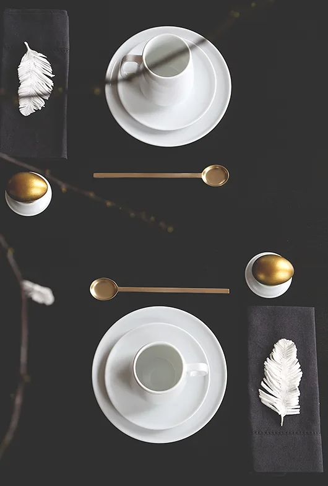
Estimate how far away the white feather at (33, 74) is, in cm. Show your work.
Endpoints: (26, 42), (27, 116)
Actual span: about 13.7 cm
Span in the image = sqrt((27 - 26)^2 + (116 - 42)^2) = 74 px
Focal length: about 560 px
Distance from the camera = focal length * actual span / span in the image = 560 * 13.7 / 74 = 103.7 cm
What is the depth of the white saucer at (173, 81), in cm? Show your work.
Endpoints: (117, 85), (215, 85)
Actual span: about 17.8 cm
Span in the image = 215 - 117 = 98 px
Distance from the camera = focal length * actual span / span in the image = 560 * 17.8 / 98 = 101.7 cm
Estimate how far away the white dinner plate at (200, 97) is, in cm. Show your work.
Endpoints: (105, 87), (231, 87)
Actual span: about 23.1 cm
Span in the image = 231 - 105 = 126 px
Distance from the camera = focal length * actual span / span in the image = 560 * 23.1 / 126 = 102.7 cm
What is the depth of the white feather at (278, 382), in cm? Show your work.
Endpoints: (287, 339), (281, 426)
Actual span: about 14.5 cm
Span in the image = sqrt((287 - 281)^2 + (426 - 339)^2) = 87 px
Distance from the camera = focal length * actual span / span in the image = 560 * 14.5 / 87 = 93.3 cm
